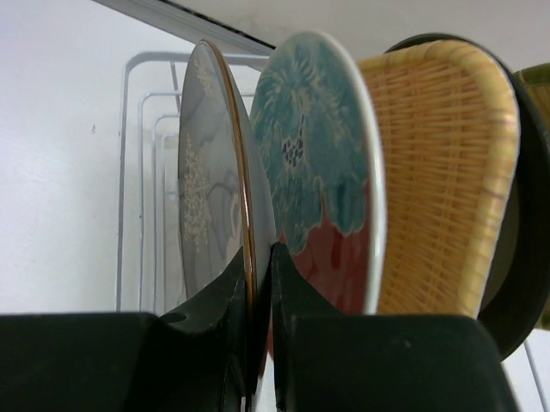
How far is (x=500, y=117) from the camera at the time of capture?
0.469 ft

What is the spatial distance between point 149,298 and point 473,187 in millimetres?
266

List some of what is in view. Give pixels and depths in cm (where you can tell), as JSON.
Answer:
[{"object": "tan woven plate", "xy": [438, 172], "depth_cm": 17.6}, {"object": "red-and-teal plate", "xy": [318, 164], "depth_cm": 19.1}, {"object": "pale antlered animal", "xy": [197, 190]}, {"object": "dark-rimmed plate", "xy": [526, 258], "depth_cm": 15.2}]

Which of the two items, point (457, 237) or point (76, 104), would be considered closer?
point (457, 237)

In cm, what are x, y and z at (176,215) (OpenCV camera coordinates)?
(-9.7, 0.6, 32.8)

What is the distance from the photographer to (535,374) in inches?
13.34

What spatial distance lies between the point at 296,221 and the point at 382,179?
108mm

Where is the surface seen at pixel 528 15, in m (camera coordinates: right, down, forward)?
(0.227, -0.174, 0.303)

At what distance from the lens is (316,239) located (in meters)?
0.195

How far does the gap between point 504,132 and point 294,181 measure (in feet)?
0.405

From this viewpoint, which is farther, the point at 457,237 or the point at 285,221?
the point at 285,221

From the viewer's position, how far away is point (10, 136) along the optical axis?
319mm

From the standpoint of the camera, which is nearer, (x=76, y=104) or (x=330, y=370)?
(x=330, y=370)

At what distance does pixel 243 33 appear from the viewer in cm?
41.4

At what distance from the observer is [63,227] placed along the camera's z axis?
303mm

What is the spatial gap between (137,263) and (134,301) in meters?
0.034

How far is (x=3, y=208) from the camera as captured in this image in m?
0.298

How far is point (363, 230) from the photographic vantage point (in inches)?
5.26
